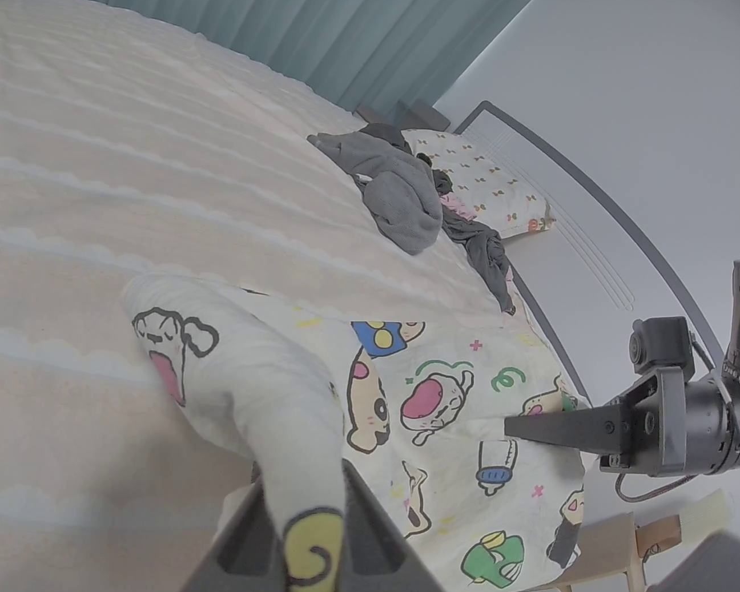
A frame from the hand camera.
Input: Depth estimate for pixel (x=171, y=520), please. Measure in m. Answer in JSON.
Output: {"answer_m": 0.096}
Input: Depth estimate for pixel (x=56, y=335), please. Measure in m. Answer in JSON.
Output: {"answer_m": 0.102}
Input: Depth estimate for pixel (x=363, y=48), please. Measure in m. Answer in JSON.
Output: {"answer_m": 1.228}
Input: Depth estimate for pixel (x=194, y=312), please. Measure in m. Answer in JSON.
Output: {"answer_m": 0.080}
Input: Depth estimate for pixel (x=497, y=310), please. Measure in m. Answer in JSON.
Output: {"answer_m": 0.653}
Input: Depth estimate for pixel (x=375, y=84), please. Measure in m. Answer in JSON.
Output: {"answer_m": 1.466}
Input: I need to know: is pixel (x=366, y=281) over 0.8 m from the camera? Answer in JSON.
Output: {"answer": false}
Input: How far off is pixel (x=366, y=281) from pixel (x=194, y=312), in m? Answer in JSON.
Output: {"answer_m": 0.279}
